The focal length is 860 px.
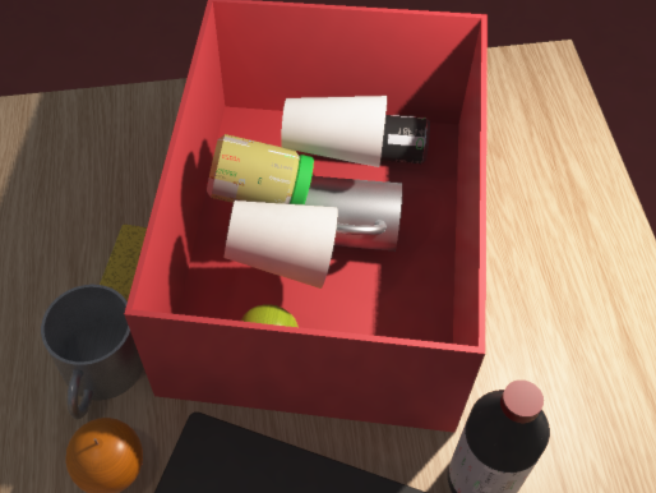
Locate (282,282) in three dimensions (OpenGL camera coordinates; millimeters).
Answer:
(-50, -39, -929)

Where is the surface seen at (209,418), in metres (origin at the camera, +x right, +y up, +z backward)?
(-0.116, -0.168, -0.831)

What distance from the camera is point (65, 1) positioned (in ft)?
7.295

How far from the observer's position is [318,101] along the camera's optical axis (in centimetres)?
85.3

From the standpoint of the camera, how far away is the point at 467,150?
0.930m

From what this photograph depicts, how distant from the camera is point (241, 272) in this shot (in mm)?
935

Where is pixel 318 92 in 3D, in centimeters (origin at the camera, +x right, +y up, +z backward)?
(-1.2, 18.5, -103.4)

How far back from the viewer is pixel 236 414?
84.6 cm

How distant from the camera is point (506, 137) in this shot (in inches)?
41.41

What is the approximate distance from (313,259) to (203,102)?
248 mm

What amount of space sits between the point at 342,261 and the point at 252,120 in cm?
23.3

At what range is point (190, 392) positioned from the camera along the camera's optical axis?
2.744 ft

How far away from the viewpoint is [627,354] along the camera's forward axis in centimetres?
89.4

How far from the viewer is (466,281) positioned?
2.717 feet
